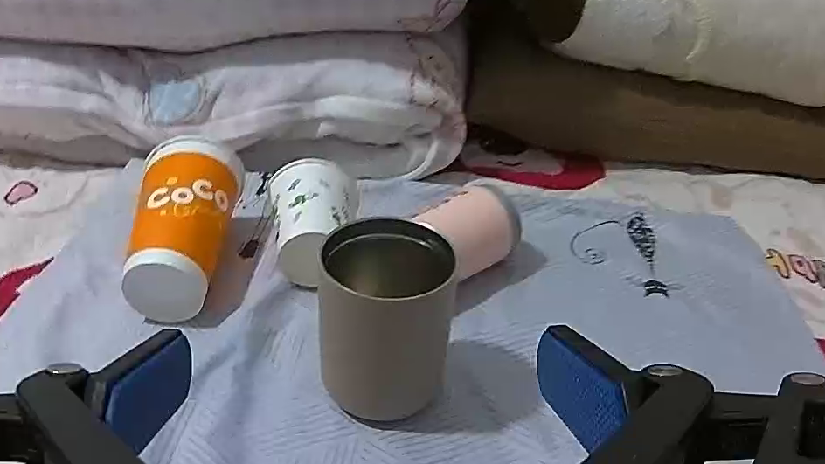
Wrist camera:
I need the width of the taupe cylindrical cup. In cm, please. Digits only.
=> 7.0
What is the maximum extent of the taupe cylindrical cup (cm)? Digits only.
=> 11.8
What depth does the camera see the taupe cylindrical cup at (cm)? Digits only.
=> 37.1
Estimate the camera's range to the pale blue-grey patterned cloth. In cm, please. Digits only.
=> 48.3
